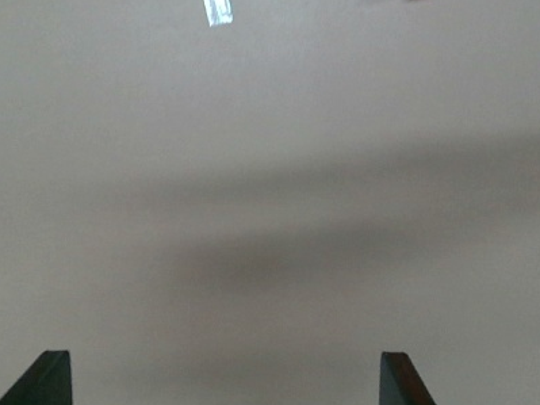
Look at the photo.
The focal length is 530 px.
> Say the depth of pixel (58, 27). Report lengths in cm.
Approximately 53 centimeters
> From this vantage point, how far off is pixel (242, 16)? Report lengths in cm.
Approximately 52 centimeters
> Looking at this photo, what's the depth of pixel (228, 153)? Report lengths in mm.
Approximately 556 millimeters
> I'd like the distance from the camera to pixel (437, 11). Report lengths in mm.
Approximately 517 millimeters
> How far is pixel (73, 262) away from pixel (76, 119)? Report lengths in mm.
Approximately 160 millimeters
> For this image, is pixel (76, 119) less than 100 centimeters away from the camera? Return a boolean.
True
